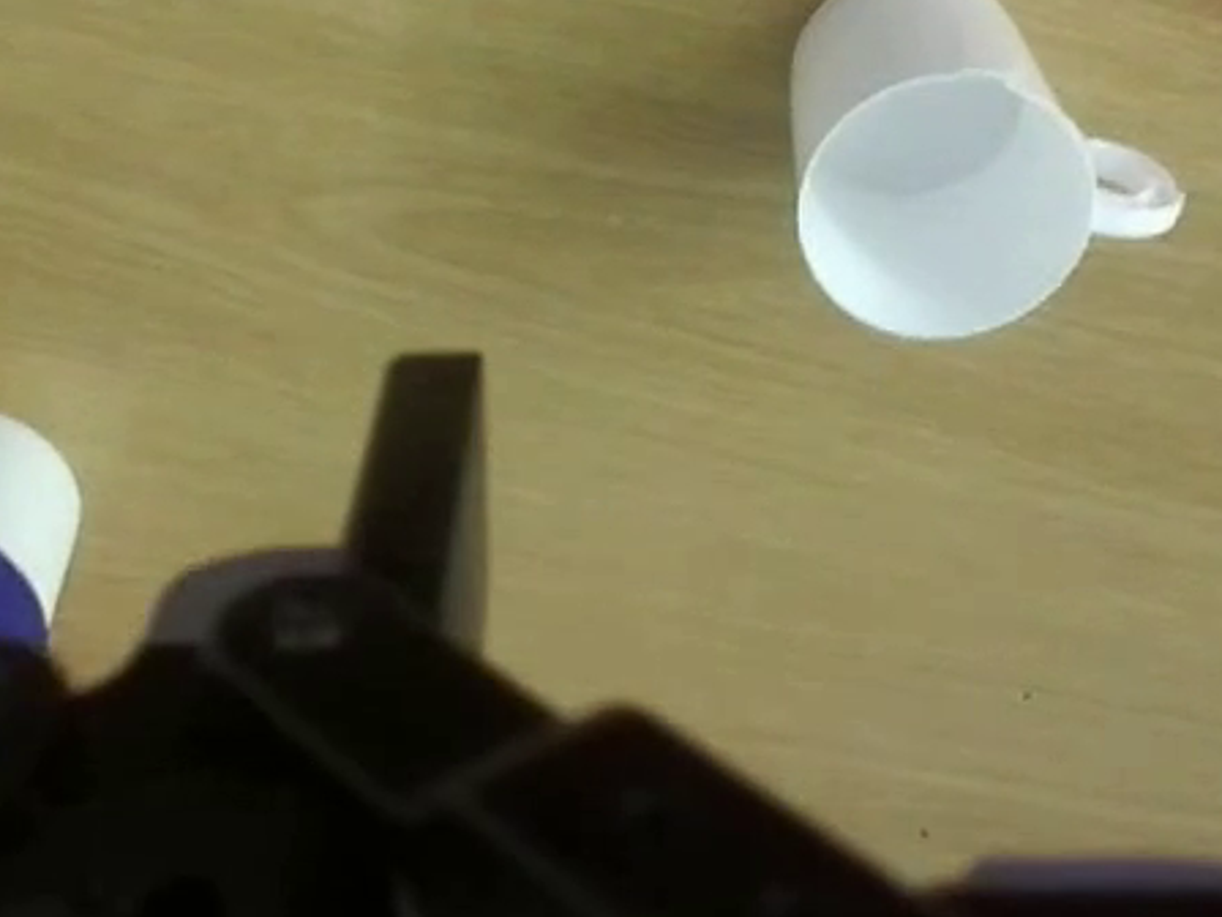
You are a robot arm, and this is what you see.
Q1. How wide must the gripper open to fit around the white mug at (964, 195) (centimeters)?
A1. 9.6

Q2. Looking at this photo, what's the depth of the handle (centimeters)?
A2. 52.8

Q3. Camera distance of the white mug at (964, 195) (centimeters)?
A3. 49.6

